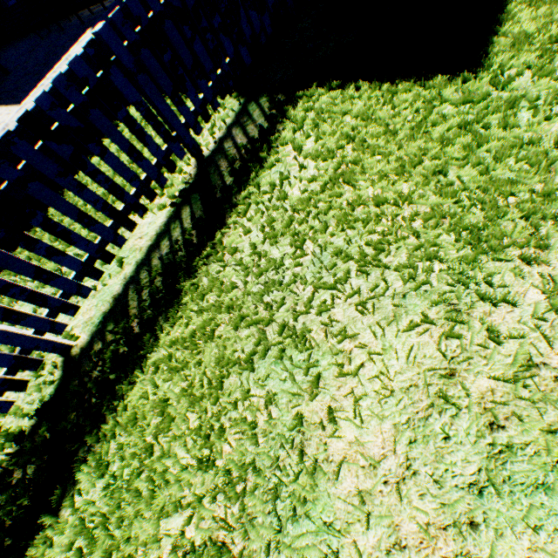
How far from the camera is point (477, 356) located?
62.4 inches

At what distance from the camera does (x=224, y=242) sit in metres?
2.72

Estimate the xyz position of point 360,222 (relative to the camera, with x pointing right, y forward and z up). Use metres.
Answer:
(0.64, 2.20, 0.44)

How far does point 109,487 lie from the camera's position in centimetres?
203

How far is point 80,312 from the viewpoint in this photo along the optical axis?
312 cm

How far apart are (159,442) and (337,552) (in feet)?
4.50

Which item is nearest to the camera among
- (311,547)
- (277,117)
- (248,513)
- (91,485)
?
(311,547)

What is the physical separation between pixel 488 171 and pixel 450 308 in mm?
1072

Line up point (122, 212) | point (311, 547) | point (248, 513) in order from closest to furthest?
point (311, 547)
point (248, 513)
point (122, 212)

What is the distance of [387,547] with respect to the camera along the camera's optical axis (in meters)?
1.40

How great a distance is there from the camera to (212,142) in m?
3.53

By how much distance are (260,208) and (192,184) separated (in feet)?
3.78

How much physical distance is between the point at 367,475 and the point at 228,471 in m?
0.87

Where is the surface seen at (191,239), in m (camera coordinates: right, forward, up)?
(-0.90, 2.86, 0.41)

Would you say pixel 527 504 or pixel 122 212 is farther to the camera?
pixel 122 212

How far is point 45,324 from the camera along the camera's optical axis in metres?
2.65

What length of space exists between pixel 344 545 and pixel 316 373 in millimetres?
864

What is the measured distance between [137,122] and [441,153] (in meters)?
2.81

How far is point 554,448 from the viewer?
128cm

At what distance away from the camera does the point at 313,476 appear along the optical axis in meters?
1.64

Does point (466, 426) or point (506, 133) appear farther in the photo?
point (506, 133)

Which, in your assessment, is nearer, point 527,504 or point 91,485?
point 527,504

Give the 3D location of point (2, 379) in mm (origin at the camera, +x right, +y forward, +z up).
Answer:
(-2482, 2502, -903)
